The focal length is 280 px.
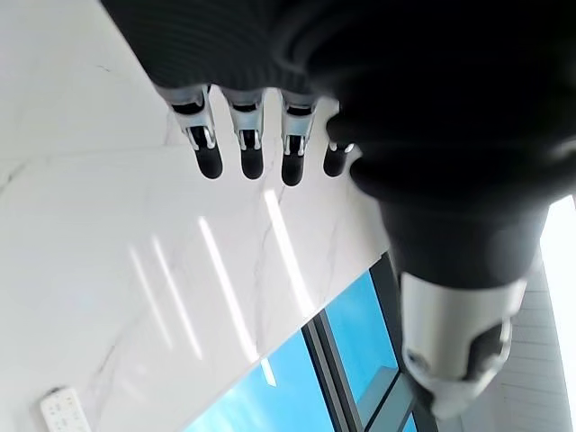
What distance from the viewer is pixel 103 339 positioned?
2.382 ft

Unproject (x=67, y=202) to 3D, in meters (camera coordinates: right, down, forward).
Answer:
(-0.567, -0.079, 0.711)

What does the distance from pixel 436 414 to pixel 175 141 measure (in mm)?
994

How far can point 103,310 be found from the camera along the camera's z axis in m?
0.734

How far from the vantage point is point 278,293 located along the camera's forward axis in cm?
110.8

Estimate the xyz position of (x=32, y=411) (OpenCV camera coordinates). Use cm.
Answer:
(-57.5, 40.1, 61.3)

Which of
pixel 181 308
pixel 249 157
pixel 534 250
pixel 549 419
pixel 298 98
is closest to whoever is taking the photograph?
pixel 534 250

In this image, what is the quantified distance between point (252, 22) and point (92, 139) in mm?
911

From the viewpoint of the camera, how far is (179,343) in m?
0.846

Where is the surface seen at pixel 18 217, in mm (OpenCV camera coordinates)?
(-630, -39, 644)

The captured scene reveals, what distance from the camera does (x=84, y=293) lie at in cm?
71.1

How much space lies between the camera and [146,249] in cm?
81.8

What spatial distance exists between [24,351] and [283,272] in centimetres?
77.2

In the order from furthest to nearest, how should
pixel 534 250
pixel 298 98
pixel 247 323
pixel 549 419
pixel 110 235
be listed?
1. pixel 549 419
2. pixel 247 323
3. pixel 110 235
4. pixel 298 98
5. pixel 534 250

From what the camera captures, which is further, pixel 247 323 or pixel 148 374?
pixel 247 323

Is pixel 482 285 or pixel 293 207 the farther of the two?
pixel 293 207

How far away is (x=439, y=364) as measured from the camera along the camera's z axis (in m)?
0.066

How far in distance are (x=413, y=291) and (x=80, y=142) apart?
936 millimetres

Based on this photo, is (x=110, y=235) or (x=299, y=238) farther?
(x=299, y=238)

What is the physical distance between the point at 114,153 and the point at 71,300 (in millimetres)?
411

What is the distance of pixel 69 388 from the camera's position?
65.1 cm

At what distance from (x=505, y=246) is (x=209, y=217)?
960 millimetres

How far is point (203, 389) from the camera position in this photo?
2.881 feet
